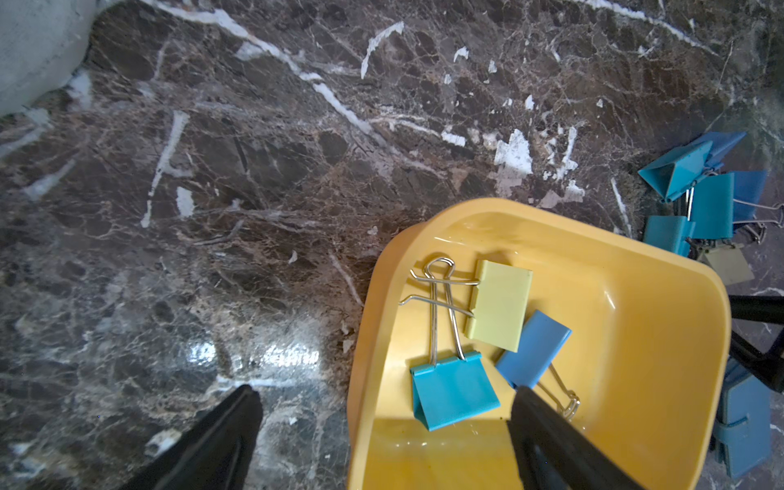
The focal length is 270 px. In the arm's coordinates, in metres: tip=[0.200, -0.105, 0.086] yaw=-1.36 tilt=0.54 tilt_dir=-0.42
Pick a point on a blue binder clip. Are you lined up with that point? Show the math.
Blue binder clip: at (450, 383)
Going straight down, the gripper lands at: (378, 386)
Offset right in the picture ~ 0.065 m
Offset up in the picture ~ -0.035 m
Picture right, in the arm's axes = (cos(yaw), sin(yaw)) = (cos(-1.36), sin(-1.36)) = (0.209, -0.978)
Picture up, in the arm's axes = (-sin(yaw), cos(yaw)) = (0.978, 0.209)
Move = offset right * picture right + offset up * picture up = 0.065 * (0.209, -0.978) + (-0.035) * (0.978, 0.209) = (-0.021, -0.071) m
Goal = tip + move = (0.200, -0.105) + (-0.021, -0.071) = (0.179, -0.176) m
Length of the move = sqrt((-0.021)**2 + (-0.071)**2) = 0.074 m
Lined up (within 0.02 m)? 0.074 >= 0.02, so no
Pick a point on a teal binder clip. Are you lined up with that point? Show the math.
Teal binder clip: at (671, 174)
Going straight down, the gripper lands at: (378, 386)
Offset right in the picture ~ 0.260 m
Offset up in the picture ~ 0.096 m
Picture right, in the arm's axes = (cos(yaw), sin(yaw)) = (cos(-1.36), sin(-1.36)) = (0.209, -0.978)
Picture up, in the arm's axes = (-sin(yaw), cos(yaw)) = (0.978, 0.209)
Move = offset right * picture right + offset up * picture up = 0.260 * (0.209, -0.978) + 0.096 * (0.978, 0.209) = (0.148, -0.234) m
Goal = tip + move = (0.200, -0.105) + (0.148, -0.234) = (0.348, -0.339) m
Length of the move = sqrt(0.148**2 + (-0.234)**2) = 0.277 m
Lined up (within 0.02 m)? 0.277 >= 0.02, so no
